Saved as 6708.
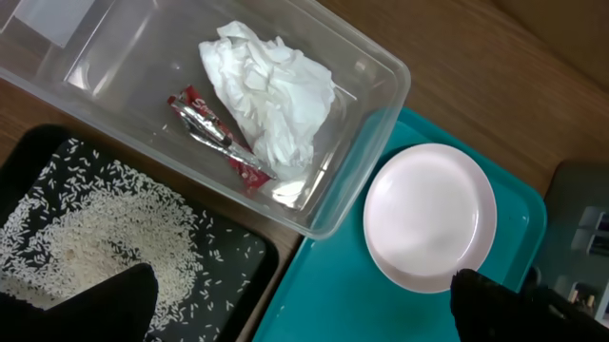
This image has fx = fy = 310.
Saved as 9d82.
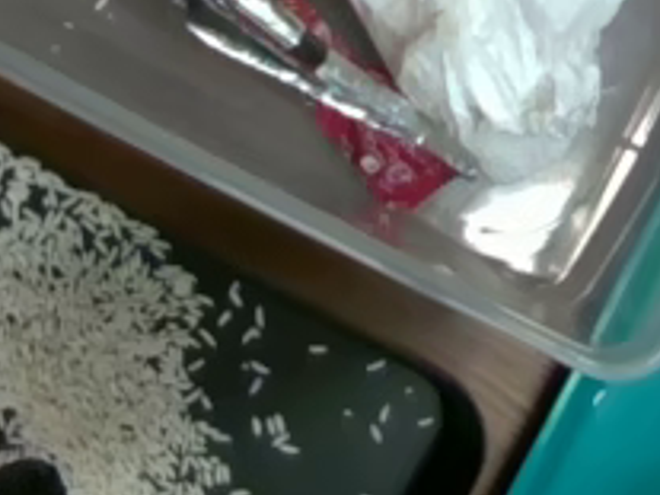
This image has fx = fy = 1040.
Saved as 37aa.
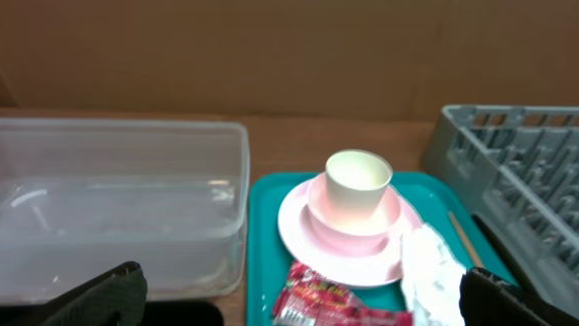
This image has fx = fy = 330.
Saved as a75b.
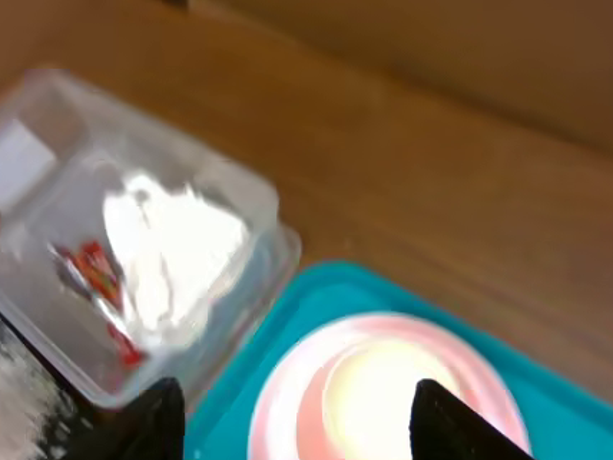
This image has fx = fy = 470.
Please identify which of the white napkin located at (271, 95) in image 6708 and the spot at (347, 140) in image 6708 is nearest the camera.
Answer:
the white napkin located at (271, 95) in image 6708
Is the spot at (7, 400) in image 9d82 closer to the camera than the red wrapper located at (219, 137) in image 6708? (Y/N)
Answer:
N
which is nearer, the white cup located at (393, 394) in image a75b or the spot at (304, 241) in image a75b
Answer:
the white cup located at (393, 394) in image a75b
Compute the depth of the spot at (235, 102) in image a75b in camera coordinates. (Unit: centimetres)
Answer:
53.5 cm
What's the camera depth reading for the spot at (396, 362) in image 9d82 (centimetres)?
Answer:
36.6 cm
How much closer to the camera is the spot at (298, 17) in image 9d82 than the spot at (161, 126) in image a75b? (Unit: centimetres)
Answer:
7.5 cm
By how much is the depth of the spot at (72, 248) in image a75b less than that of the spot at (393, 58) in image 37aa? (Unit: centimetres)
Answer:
14.0 cm
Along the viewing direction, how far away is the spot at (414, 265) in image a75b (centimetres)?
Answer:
39.7 cm
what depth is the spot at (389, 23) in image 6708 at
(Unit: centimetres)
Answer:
39.9 cm
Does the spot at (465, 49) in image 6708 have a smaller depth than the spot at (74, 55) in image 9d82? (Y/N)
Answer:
N
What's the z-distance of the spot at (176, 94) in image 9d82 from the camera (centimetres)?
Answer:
35.8 cm
